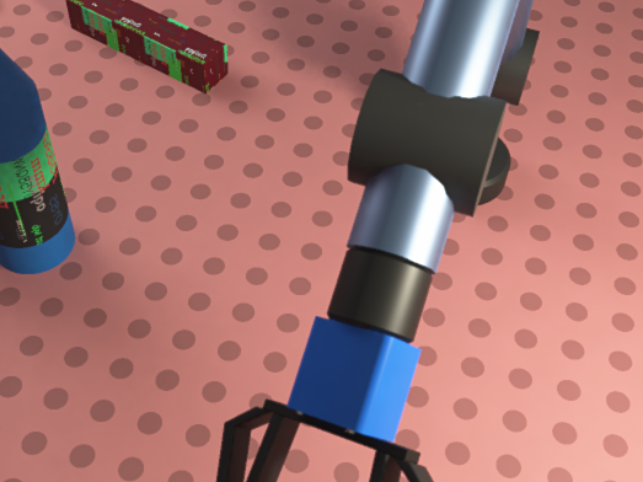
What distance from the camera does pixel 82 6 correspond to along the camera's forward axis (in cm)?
103.8

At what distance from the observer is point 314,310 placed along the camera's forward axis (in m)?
0.855

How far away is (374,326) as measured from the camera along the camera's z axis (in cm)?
49.4

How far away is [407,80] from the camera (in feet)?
1.705

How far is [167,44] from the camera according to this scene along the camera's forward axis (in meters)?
1.005

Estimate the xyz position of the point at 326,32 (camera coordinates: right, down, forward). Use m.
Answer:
(0.006, -0.243, 1.093)

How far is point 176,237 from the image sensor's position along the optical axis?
0.899 meters

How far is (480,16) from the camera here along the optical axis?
514mm

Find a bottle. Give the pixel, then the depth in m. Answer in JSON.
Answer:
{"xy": [0, 135], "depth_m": 0.727}

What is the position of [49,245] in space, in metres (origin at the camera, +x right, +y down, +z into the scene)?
(-0.245, 0.004, 0.848)

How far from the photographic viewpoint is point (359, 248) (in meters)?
0.510
